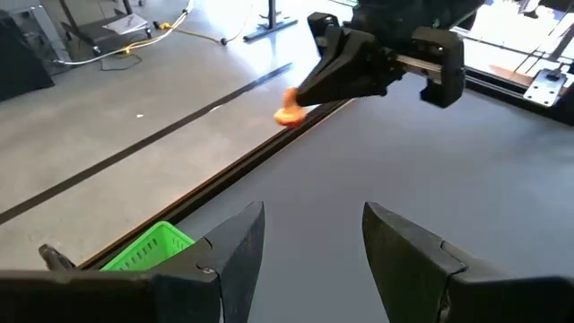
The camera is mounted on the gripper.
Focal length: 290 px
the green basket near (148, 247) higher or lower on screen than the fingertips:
lower
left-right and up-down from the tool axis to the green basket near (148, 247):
left 17 centimetres, then down 14 centimetres
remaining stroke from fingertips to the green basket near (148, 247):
17 centimetres
